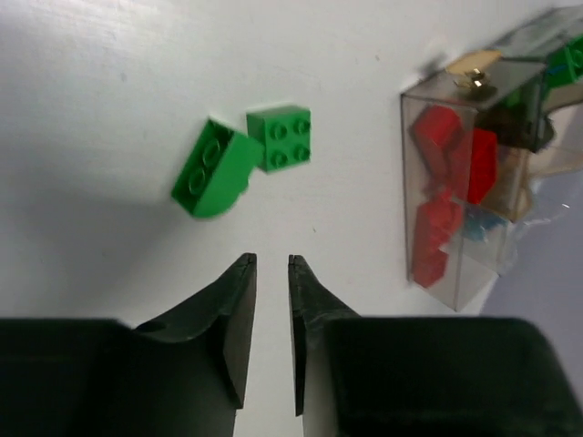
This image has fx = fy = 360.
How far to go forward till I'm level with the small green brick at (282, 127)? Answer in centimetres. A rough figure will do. Approx. 8 centimetres
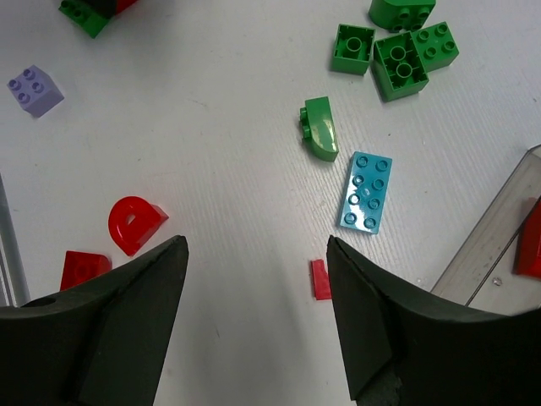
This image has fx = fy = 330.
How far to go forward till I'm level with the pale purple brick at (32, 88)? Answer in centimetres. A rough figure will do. Approx. 19 centimetres
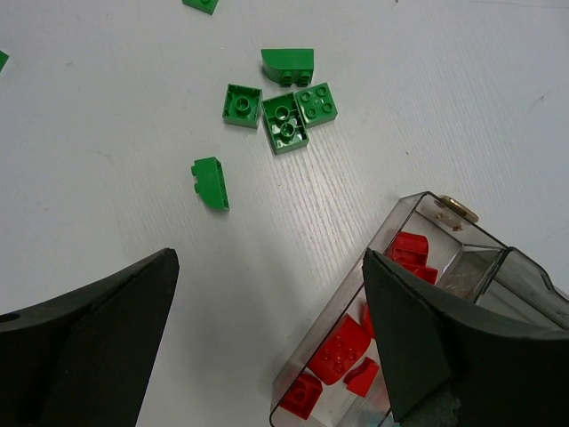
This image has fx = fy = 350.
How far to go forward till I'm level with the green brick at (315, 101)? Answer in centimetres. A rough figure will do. Approx. 21 centimetres
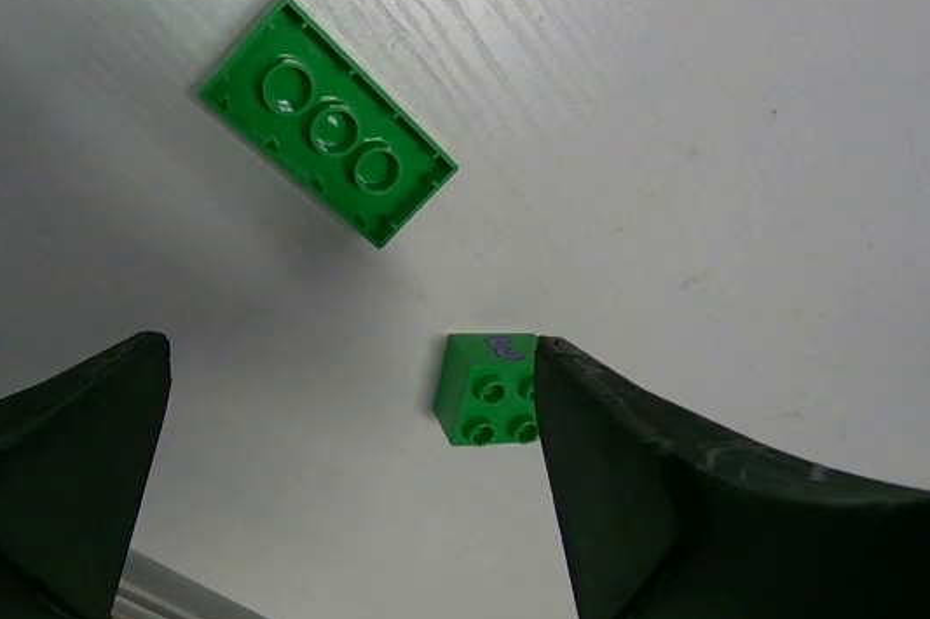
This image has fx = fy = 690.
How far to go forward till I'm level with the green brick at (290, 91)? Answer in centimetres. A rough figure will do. Approx. 6 centimetres
